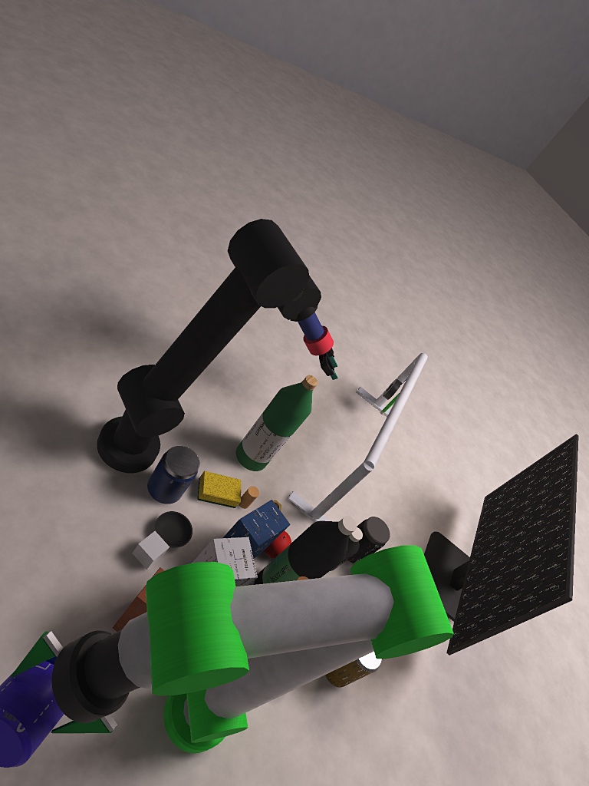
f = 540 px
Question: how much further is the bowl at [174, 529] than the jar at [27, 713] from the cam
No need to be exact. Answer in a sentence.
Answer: From the viewpoint, the bowl at [174, 529] is farther than the jar at [27, 713] by approximately 2 feet.

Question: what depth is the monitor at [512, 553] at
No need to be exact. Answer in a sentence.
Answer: Looking through the camera, the monitor at [512, 553] is about 4 feet away.

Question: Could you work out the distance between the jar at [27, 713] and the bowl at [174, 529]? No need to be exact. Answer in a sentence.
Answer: Taking depth into account, the jar at [27, 713] and the bowl at [174, 529] are 2 feet apart.

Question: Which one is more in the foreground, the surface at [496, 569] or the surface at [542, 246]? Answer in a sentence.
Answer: The nearer to the camera, of the surface at [496, 569] and the surface at [542, 246], is the surface at [496, 569].

